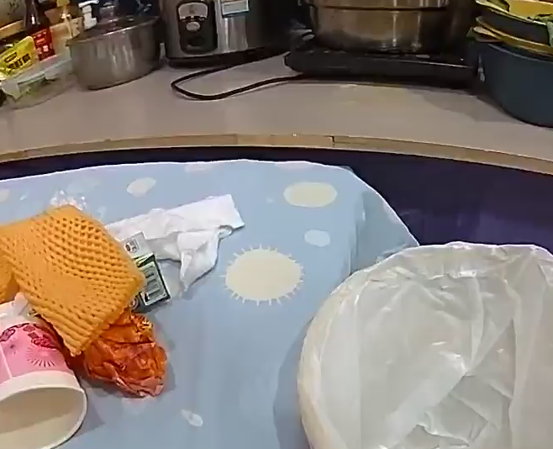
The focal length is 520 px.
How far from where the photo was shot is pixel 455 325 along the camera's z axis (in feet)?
1.309

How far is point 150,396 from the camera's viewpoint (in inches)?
12.74

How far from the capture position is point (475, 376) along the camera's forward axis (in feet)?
1.343

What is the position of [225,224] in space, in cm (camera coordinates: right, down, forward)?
(-4.5, -0.1, 46.5)

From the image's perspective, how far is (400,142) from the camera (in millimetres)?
550

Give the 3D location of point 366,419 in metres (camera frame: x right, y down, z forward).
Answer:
(0.074, 0.160, 0.405)

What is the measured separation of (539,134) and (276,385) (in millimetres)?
445

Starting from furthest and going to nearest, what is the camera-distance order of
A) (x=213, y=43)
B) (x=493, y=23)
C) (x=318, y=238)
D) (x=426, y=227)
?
(x=213, y=43) → (x=426, y=227) → (x=493, y=23) → (x=318, y=238)

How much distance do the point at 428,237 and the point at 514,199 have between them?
0.131 m

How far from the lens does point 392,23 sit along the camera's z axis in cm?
70.5

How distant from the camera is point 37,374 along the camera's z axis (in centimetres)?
28.4

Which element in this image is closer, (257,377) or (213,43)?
(257,377)

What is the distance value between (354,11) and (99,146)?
1.291 feet

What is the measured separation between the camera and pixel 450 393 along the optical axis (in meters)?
0.419

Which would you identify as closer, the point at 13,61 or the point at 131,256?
the point at 131,256

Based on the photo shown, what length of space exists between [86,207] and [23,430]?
0.306 m

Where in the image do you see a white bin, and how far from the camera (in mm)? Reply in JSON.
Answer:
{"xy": [494, 407], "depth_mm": 417}

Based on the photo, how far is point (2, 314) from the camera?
0.348 meters
